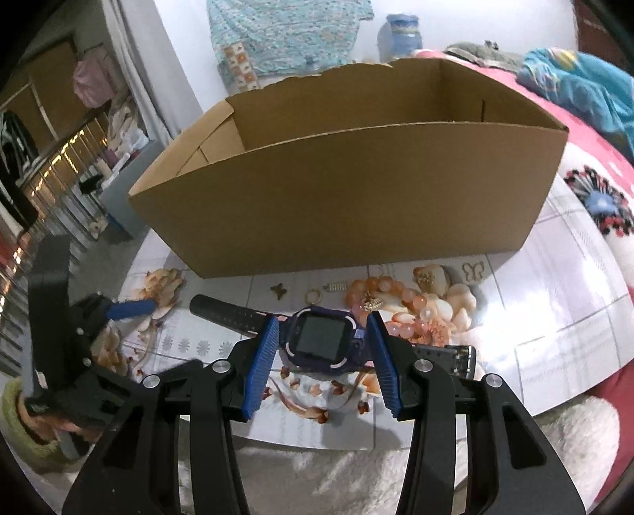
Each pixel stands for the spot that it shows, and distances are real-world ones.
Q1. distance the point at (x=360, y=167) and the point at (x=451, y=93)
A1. 216mm.

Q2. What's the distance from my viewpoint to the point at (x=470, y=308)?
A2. 152mm.

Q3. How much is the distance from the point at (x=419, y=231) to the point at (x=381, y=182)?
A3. 51mm.

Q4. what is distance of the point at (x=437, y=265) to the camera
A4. 177mm.

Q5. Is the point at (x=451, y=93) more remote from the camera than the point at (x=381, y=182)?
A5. Yep.

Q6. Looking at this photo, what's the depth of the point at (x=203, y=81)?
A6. 1396mm.

